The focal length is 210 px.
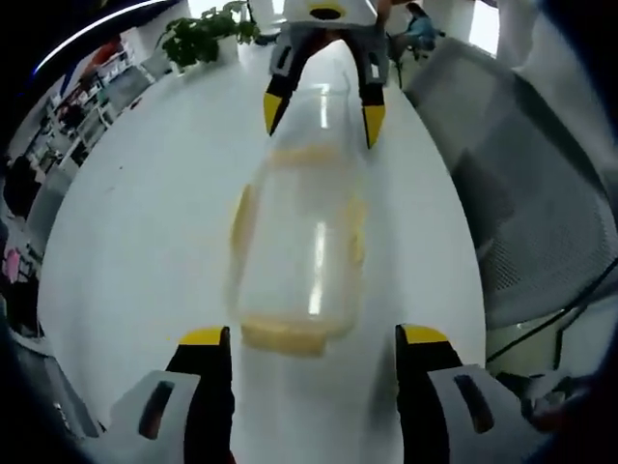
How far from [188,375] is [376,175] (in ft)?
0.764

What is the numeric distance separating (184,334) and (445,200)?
307 millimetres

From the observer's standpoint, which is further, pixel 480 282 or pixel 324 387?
pixel 480 282

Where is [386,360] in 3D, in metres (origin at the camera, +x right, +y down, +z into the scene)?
(0.058, 0.102, 0.134)

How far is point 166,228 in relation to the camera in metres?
0.200

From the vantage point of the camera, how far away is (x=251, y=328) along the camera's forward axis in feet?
0.497

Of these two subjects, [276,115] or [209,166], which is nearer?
[276,115]

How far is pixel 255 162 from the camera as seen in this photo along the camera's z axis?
0.234 meters

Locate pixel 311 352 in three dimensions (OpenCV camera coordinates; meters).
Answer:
(-0.002, 0.094, 0.142)

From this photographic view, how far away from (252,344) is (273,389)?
4.2 cm

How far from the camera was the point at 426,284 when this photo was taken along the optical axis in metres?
0.160

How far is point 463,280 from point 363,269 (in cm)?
10.6

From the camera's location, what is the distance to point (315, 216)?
195 millimetres

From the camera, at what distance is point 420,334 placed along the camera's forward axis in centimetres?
8.7

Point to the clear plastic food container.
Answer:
(294, 242)

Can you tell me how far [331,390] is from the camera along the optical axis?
0.127 m

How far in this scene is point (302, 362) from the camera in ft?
0.454

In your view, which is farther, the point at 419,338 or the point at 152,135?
the point at 152,135
